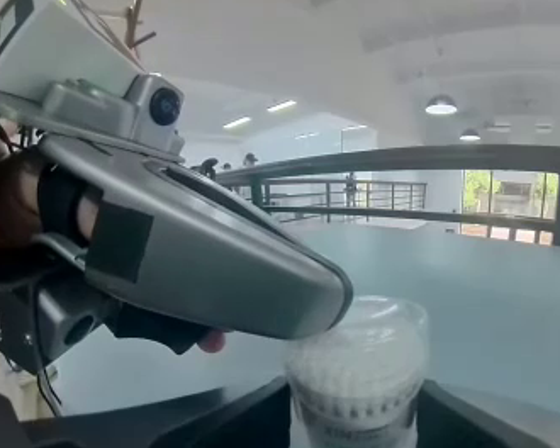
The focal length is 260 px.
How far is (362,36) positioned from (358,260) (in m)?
4.930

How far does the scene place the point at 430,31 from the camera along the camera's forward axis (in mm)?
3249

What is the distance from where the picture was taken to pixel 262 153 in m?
6.147

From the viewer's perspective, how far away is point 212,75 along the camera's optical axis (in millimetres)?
3270

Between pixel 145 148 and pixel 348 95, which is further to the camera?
pixel 348 95

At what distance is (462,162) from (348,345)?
2.758 feet

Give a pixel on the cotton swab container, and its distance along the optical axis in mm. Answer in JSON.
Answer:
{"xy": [358, 426], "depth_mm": 68}

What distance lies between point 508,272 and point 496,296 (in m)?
0.122

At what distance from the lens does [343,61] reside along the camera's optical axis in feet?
13.506

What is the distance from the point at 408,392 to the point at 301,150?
6.099 meters

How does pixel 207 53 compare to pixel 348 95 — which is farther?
pixel 348 95

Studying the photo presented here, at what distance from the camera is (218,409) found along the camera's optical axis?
0.063m

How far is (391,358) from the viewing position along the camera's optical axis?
0.070m

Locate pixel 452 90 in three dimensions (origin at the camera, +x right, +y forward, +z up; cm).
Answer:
(328.9, 422.5, 288.5)

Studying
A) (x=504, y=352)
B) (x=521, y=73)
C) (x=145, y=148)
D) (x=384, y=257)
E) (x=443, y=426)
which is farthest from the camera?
(x=521, y=73)

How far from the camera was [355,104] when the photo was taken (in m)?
4.602

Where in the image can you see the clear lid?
[387, 324]

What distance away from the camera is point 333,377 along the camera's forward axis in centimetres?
7.1

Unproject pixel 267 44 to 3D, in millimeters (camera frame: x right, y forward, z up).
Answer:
(-302, 3422, 2522)
